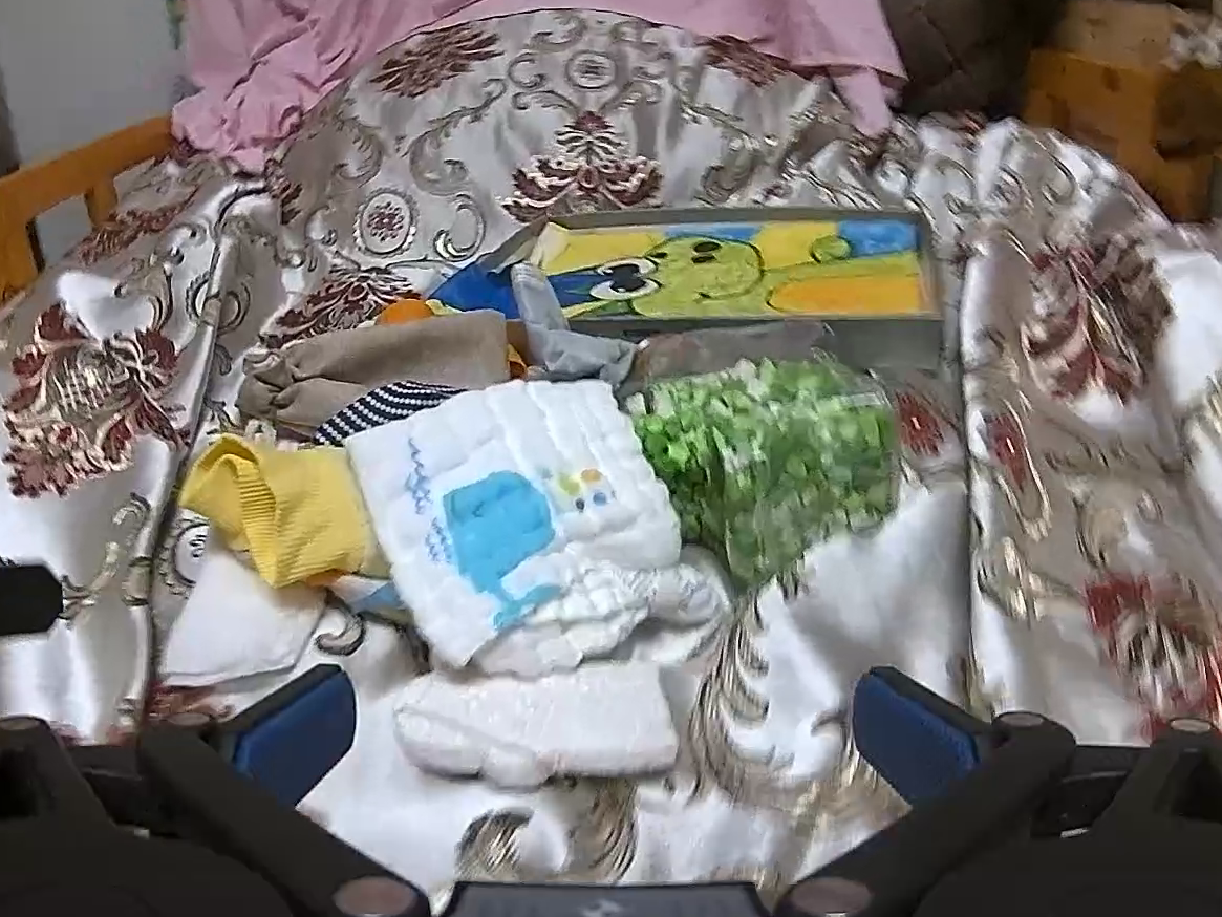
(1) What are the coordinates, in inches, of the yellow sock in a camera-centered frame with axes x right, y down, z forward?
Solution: (-4.6, 0.4, 10.7)
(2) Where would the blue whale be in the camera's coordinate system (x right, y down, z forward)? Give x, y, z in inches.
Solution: (-1.3, 0.5, 11.3)
